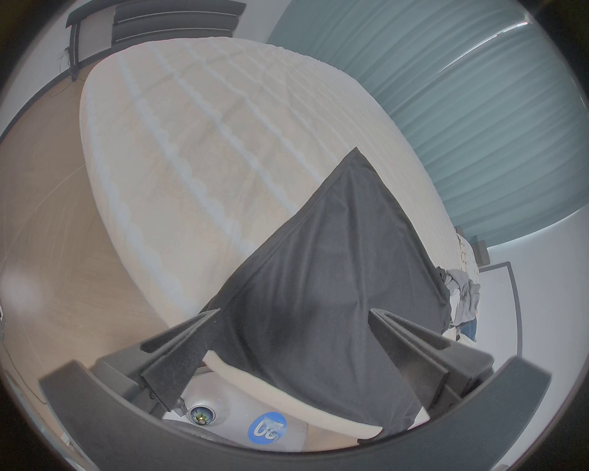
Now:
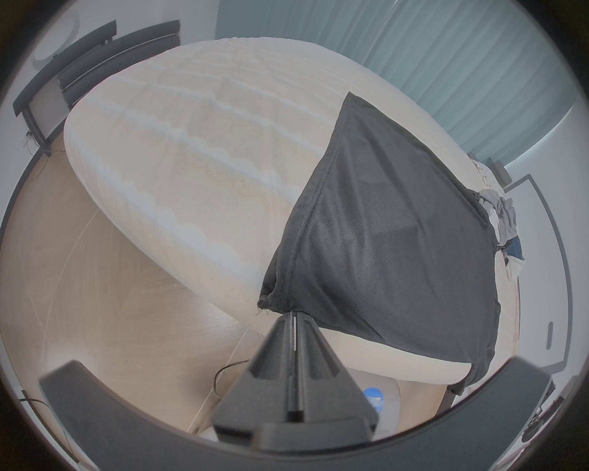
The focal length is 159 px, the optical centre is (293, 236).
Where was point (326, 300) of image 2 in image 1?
[240, 348]
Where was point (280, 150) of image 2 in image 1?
[254, 200]
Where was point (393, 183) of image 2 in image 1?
[351, 256]
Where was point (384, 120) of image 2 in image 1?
[376, 186]
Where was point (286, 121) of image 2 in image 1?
[274, 168]
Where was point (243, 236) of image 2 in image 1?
[191, 276]
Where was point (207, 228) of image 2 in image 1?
[165, 259]
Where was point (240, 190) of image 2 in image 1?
[203, 232]
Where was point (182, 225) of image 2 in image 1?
[146, 248]
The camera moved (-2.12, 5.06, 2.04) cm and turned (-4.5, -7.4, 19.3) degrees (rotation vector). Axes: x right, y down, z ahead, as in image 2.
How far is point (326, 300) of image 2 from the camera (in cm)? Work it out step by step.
Same point in image 1: (240, 348)
Lens distortion: too large to triangulate
Estimated depth ≈ 11.1 cm
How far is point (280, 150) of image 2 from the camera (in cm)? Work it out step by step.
Same point in image 1: (254, 200)
Lens distortion: too large to triangulate
Estimated depth ≈ 15.7 cm
